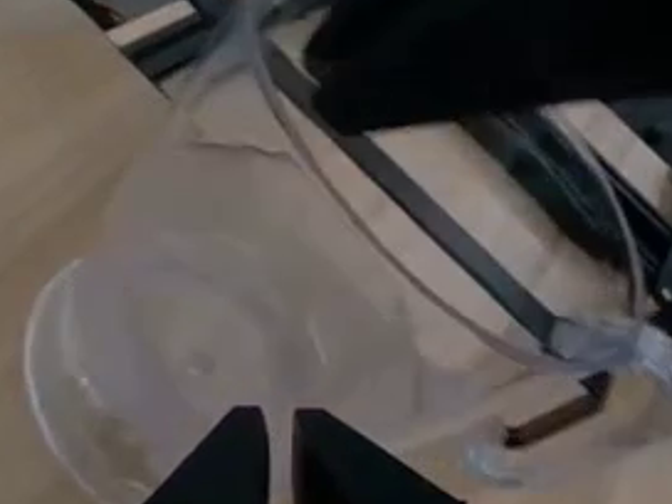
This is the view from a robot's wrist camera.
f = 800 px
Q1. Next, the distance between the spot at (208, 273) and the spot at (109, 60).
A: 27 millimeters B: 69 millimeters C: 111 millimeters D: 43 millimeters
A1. B

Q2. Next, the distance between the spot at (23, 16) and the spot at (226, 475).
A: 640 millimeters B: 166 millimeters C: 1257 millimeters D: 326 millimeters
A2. B

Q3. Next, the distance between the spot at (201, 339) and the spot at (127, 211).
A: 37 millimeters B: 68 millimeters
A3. A

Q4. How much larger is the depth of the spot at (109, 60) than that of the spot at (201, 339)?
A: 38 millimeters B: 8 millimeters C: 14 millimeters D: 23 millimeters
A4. A

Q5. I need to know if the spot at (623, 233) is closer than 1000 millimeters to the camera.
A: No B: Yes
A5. B

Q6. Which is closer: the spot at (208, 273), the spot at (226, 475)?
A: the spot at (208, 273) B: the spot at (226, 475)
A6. B

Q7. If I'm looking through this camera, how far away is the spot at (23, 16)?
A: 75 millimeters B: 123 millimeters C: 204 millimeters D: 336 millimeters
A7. C

